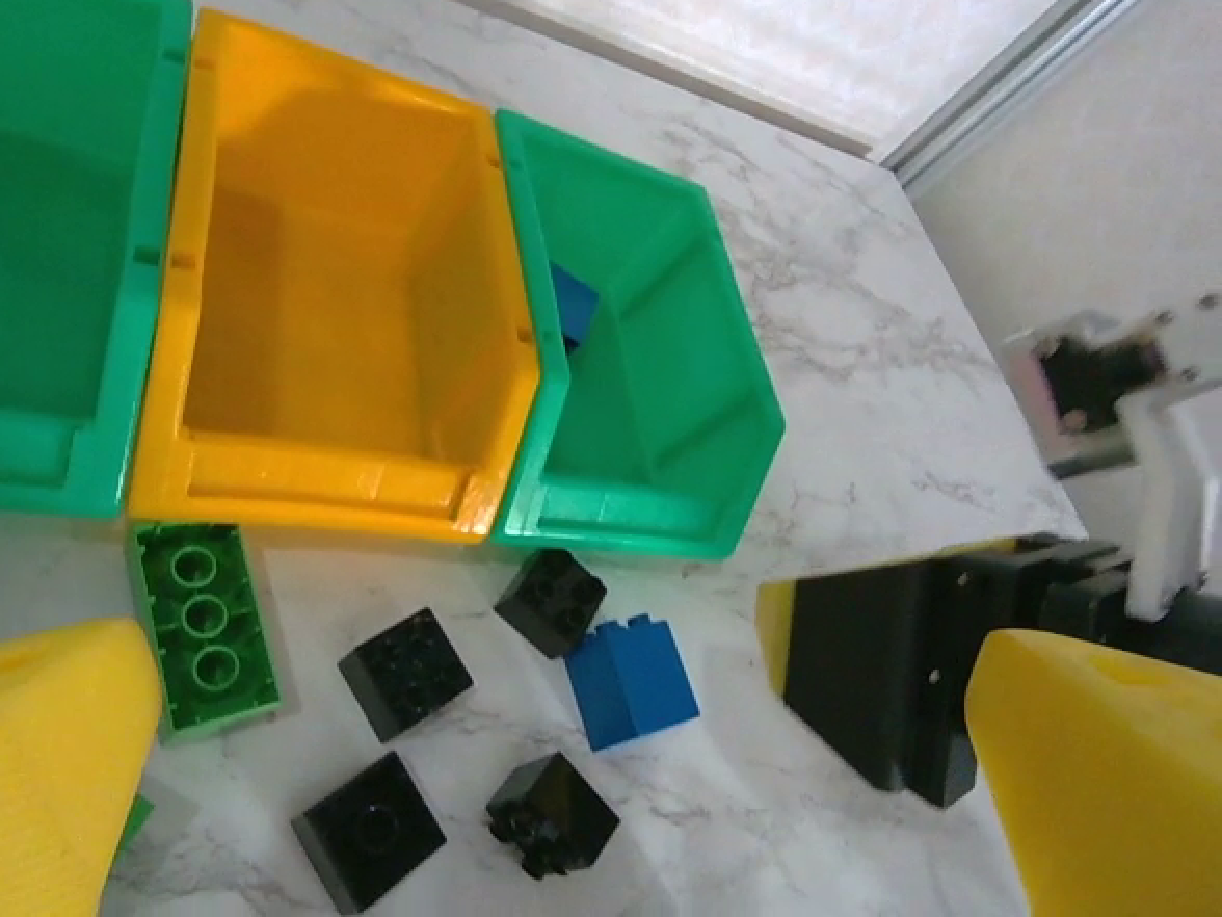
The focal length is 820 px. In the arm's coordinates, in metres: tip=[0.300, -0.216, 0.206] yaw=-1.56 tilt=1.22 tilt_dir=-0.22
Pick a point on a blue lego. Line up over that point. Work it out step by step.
Blue lego: pixel (628, 676)
Spot straight below the gripper: (206, 863)
Offset right in the picture ≈ 0.127 m
Offset up in the picture ≈ 0.069 m
Picture right, in the arm's axes = (cos(yaw), sin(yaw)) = (cos(-1.56), sin(-1.56)) = (0.011, -1.000)
Picture up, in the arm's axes = (-sin(yaw), cos(yaw)) = (1.000, 0.011)
Move = offset right * picture right + offset up * picture up = 0.127 * (0.011, -1.000) + 0.069 * (1.000, 0.011) = (0.070, -0.126) m
Goal = tip + move = (0.300, -0.216) + (0.070, -0.126) = (0.370, -0.342) m
Distance to move = sqrt(0.070^2 + (-0.126)^2) = 0.144 m
Lined up already (within 0.02 m)? 0.144 >= 0.02, so no
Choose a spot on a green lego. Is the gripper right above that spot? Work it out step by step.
Green lego: pixel (194, 593)
Spot straight below the gripper: (206, 863)
Offset right in the picture ≈ -0.025 m
Offset up in the picture ≈ 0.069 m
Picture right, in the arm's axes = (cos(yaw), sin(yaw)) = (cos(-1.56), sin(-1.56)) = (0.011, -1.000)
Picture up, in the arm's axes = (-sin(yaw), cos(yaw)) = (1.000, 0.011)
Move = offset right * picture right + offset up * picture up = -0.025 * (0.011, -1.000) + 0.069 * (1.000, 0.011) = (0.069, 0.026) m
Goal = tip + move = (0.300, -0.216) + (0.069, 0.026) = (0.369, -0.190) m
Distance to move = sqrt(0.069^2 + 0.026^2) = 0.074 m
Lined up (within 0.02 m)? 0.074 >= 0.02, so no
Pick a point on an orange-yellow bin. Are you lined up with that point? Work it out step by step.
Orange-yellow bin: pixel (346, 364)
Spot straight below the gripper: (206, 863)
Offset right in the picture ≈ 0.008 m
Offset up in the picture ≈ 0.184 m
Picture right, in the arm's axes = (cos(yaw), sin(yaw)) = (cos(-1.56), sin(-1.56)) = (0.011, -1.000)
Picture up, in the arm's axes = (-sin(yaw), cos(yaw)) = (1.000, 0.011)
Move = offset right * picture right + offset up * picture up = 0.008 * (0.011, -1.000) + 0.184 * (1.000, 0.011) = (0.184, -0.006) m
Goal = tip + move = (0.300, -0.216) + (0.184, -0.006) = (0.484, -0.222) m
Distance to move = sqrt(0.184^2 + (-0.006)^2) = 0.184 m
Lined up (within 0.02 m)? 0.184 >= 0.02, so no
